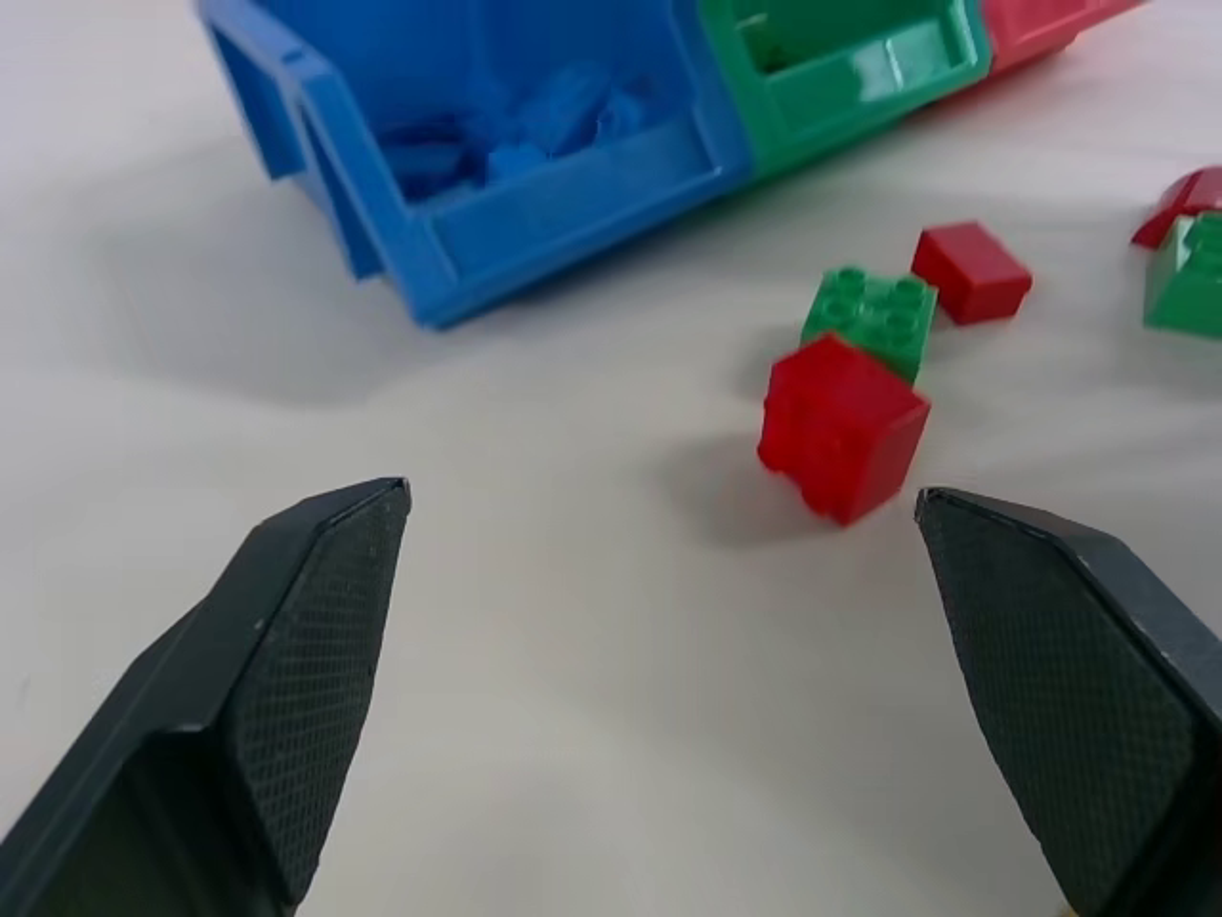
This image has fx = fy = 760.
camera-to-small green studded plastic brick located at (1186, 268) distance	9in
the small red block located at (842, 419) distance to camera	7in
